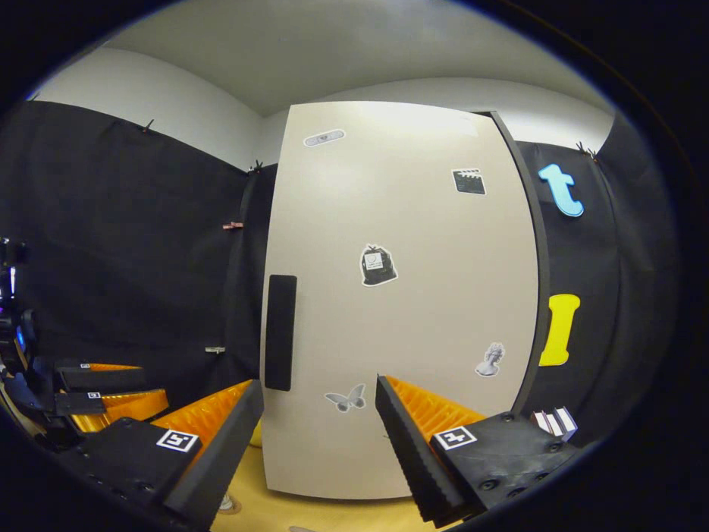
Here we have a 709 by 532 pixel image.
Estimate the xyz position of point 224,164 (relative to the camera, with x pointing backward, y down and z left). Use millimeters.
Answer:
(-1166, -696, 741)

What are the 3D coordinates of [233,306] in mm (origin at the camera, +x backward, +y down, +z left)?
(-979, 206, 537)

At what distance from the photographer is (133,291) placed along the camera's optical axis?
66.6 cm

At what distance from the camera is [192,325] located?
0.838 m

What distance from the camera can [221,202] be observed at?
43.35 inches

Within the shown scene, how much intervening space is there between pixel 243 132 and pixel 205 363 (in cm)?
214.4

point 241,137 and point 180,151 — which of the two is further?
point 241,137

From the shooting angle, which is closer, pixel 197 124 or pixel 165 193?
pixel 165 193

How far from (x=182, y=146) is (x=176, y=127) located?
0.666 metres

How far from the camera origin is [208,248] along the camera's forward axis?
99.2cm

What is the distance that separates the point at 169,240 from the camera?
84.3 centimetres

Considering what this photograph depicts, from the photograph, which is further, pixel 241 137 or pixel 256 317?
pixel 241 137

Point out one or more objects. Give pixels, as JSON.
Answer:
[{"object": "door", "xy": [405, 296]}]

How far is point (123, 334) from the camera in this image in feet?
1.918

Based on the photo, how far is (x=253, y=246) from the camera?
3.535ft

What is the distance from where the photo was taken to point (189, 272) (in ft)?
2.928

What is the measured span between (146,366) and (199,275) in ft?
1.733

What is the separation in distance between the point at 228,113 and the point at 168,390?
2.513 metres
